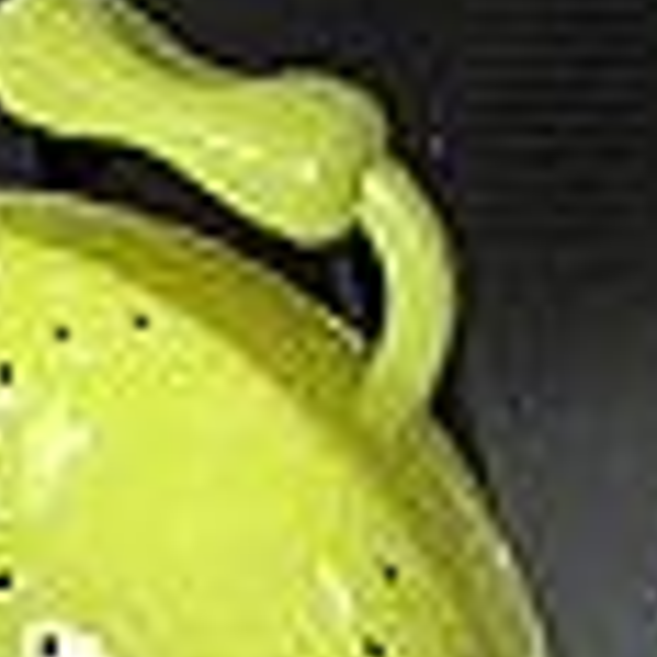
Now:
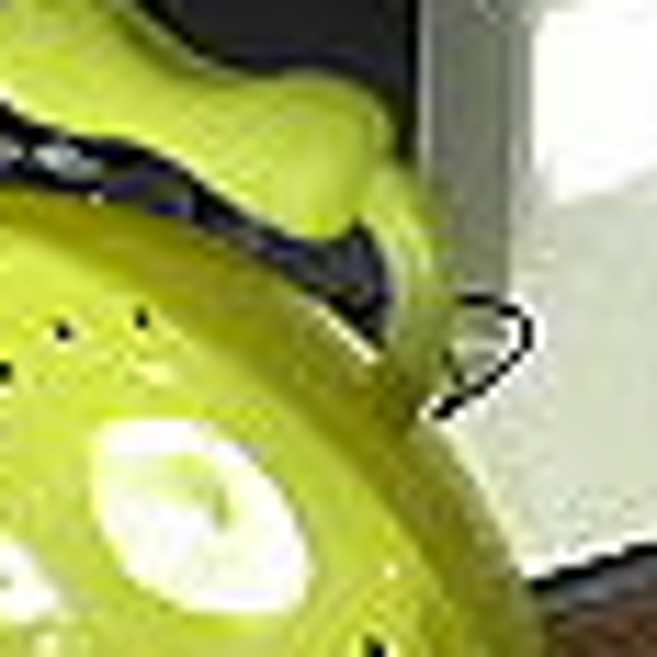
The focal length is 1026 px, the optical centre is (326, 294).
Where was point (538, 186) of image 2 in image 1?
out of view
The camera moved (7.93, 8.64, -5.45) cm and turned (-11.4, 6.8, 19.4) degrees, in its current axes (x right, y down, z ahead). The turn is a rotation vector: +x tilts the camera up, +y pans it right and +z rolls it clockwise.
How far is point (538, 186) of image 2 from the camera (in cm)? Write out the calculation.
Same point in image 1: out of view, so can't triangulate
Depth by eye ≈ 80.6 cm
